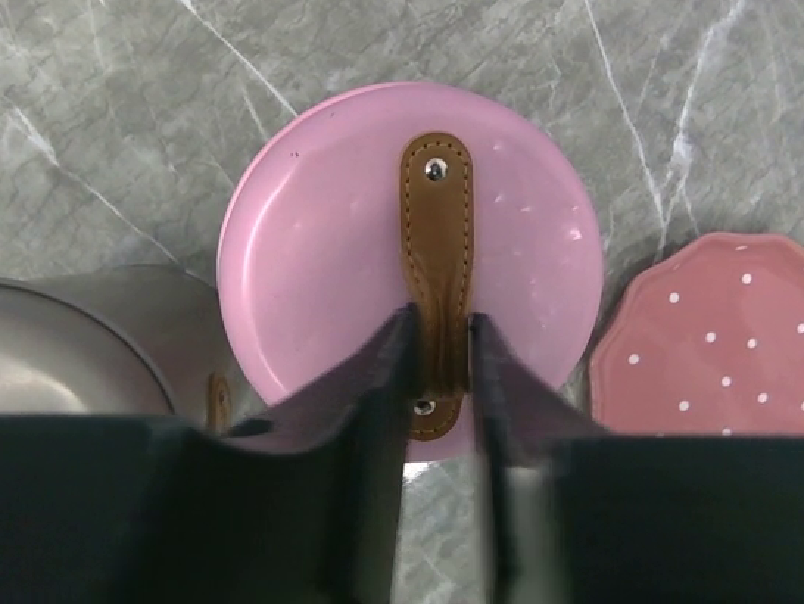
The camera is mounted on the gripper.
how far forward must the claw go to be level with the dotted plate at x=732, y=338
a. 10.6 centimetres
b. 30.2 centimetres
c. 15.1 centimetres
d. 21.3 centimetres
a
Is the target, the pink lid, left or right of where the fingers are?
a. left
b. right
a
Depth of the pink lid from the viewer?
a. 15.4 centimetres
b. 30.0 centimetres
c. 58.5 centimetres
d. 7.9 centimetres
a
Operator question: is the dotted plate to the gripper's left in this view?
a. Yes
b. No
b
